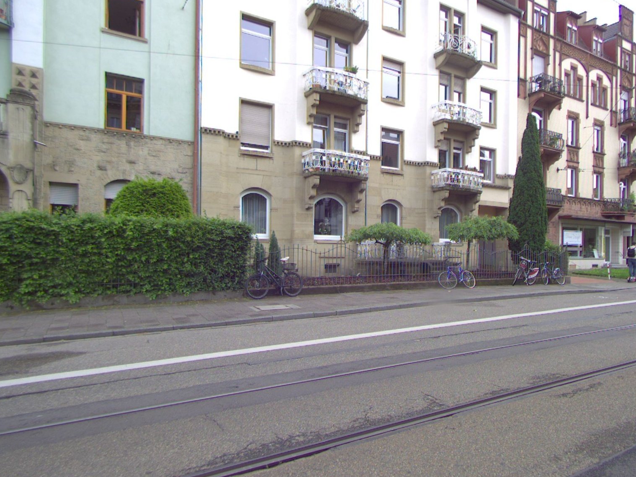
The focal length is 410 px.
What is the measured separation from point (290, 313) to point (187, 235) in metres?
3.46

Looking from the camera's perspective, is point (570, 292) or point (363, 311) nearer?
point (363, 311)

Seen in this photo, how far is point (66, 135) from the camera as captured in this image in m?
14.4

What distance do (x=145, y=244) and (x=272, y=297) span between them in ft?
11.0

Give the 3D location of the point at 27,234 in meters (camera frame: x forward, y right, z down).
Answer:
(8.94, -6.15, -0.08)

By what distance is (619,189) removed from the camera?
33580 millimetres

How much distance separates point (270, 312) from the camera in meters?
8.91

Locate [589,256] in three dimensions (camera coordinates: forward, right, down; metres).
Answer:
(30.54, 20.54, 1.30)

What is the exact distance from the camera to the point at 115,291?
9.72 metres

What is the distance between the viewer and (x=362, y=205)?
2034 centimetres

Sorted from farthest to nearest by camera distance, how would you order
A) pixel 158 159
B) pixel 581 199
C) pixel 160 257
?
pixel 581 199
pixel 158 159
pixel 160 257

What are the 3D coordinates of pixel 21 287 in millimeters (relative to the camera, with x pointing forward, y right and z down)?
(8824, -6193, 989)

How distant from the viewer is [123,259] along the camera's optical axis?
978cm

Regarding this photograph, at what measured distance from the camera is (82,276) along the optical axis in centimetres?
944

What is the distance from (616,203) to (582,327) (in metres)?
30.2

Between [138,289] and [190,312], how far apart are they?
190 cm

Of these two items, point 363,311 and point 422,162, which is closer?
point 363,311

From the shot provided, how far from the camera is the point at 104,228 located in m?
9.55

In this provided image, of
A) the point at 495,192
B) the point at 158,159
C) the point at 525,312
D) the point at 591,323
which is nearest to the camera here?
the point at 591,323

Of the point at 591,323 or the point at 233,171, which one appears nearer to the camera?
the point at 591,323

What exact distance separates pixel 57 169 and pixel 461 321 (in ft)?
45.1

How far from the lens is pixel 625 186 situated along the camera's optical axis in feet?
109

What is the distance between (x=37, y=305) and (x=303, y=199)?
36.8 feet
